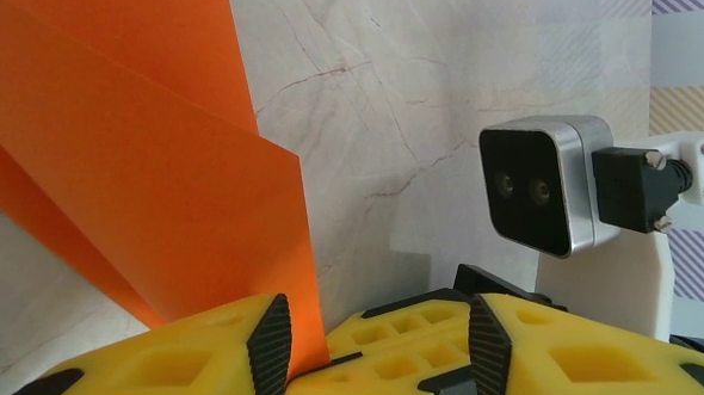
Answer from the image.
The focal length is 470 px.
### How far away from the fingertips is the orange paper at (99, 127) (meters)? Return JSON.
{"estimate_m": 0.066}

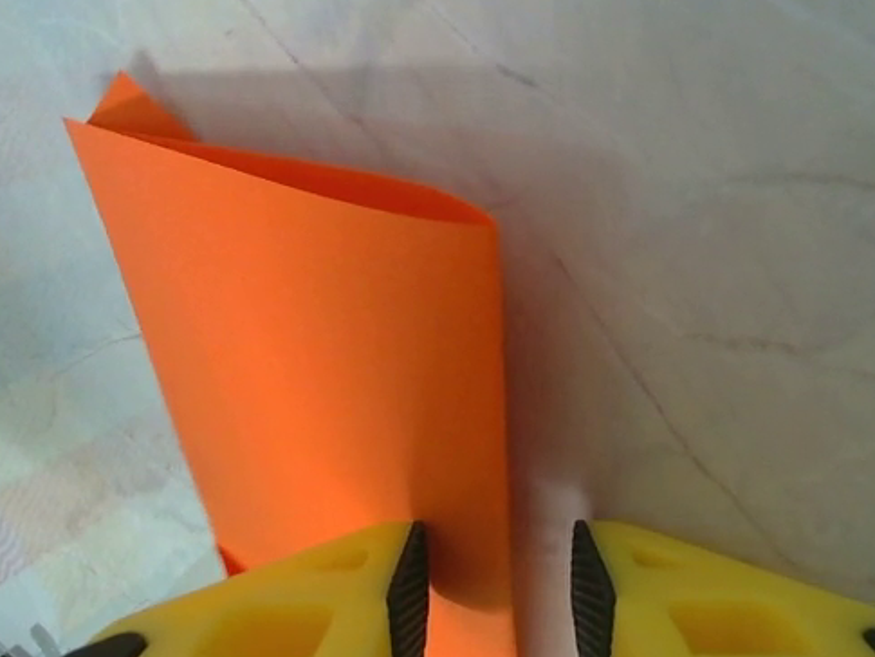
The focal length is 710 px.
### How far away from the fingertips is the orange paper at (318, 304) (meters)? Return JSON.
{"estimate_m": 0.042}

